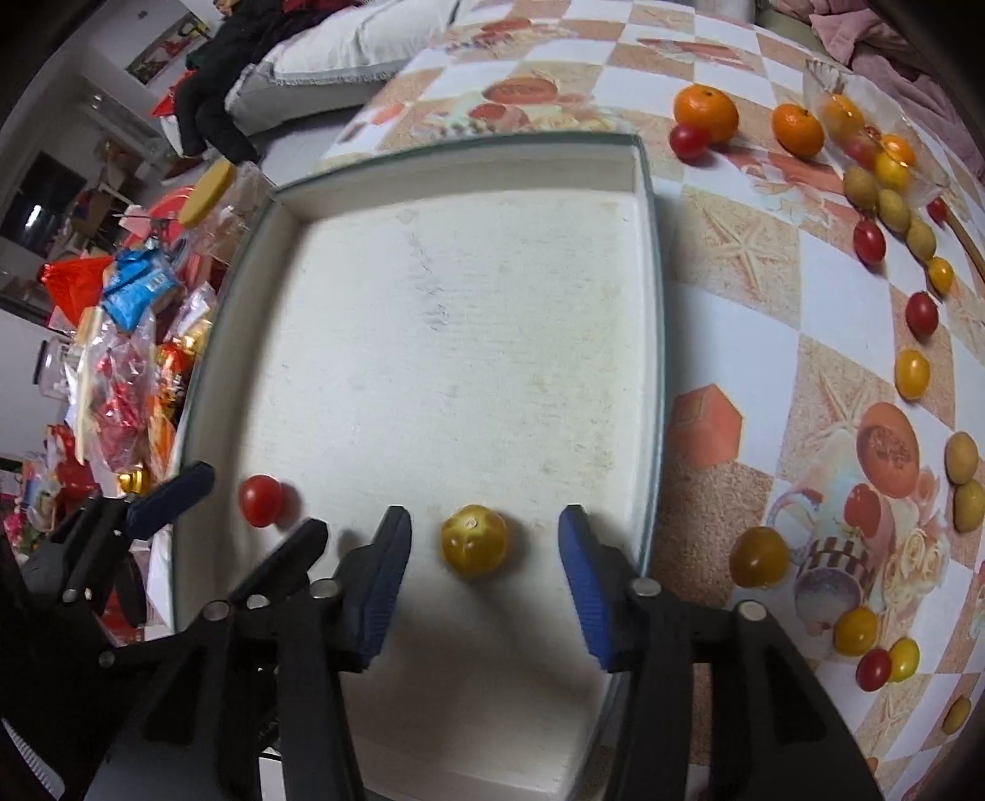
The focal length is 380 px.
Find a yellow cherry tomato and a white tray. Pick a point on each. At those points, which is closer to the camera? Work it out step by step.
Yellow cherry tomato: at (474, 541), depth ≈ 11.8 cm
White tray: at (467, 161), depth ≈ 15.1 cm
Depths: 11.8 < 15.1
Closer: yellow cherry tomato
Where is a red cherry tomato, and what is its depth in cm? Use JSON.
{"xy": [260, 501], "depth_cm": 14.7}
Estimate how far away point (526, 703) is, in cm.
11.6
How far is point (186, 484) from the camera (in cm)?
13.7
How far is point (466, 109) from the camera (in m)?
0.193
